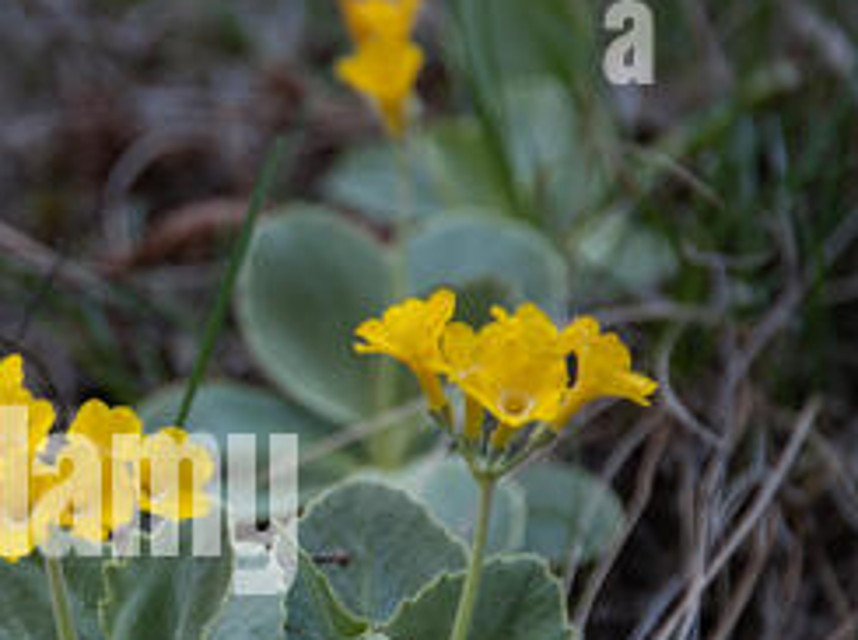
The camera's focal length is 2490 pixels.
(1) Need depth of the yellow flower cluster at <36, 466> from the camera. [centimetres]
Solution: 42.9 cm or so.
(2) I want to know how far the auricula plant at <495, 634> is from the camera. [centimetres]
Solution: Approximately 49.5 cm.
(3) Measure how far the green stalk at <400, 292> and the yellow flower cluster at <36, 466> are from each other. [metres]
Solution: I get 0.271 m.
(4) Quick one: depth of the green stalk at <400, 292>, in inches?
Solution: Depth: 26.7 in.
